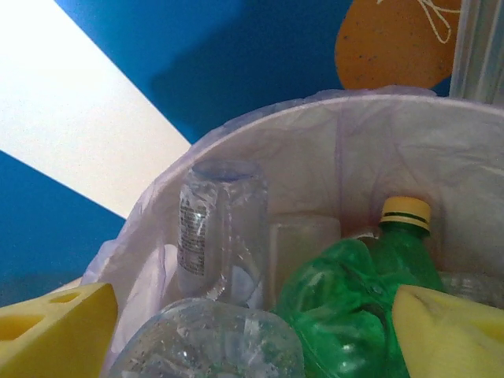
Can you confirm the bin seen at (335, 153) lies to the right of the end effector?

yes

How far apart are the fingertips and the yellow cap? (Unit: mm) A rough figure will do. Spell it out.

one hundred fifty-one millimetres

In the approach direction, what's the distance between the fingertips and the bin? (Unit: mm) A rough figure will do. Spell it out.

one hundred nineteen millimetres

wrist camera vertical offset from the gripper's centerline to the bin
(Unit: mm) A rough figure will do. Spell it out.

up by four millimetres

